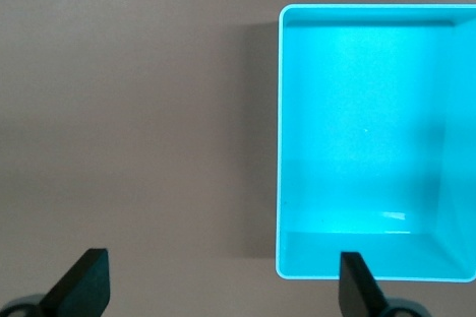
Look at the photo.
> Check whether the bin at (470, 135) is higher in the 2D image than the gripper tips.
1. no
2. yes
2
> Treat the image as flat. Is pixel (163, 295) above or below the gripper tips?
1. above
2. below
2
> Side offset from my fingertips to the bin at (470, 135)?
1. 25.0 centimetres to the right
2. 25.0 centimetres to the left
1
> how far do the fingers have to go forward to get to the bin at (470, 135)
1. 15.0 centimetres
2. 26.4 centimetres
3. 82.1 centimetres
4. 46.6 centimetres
2
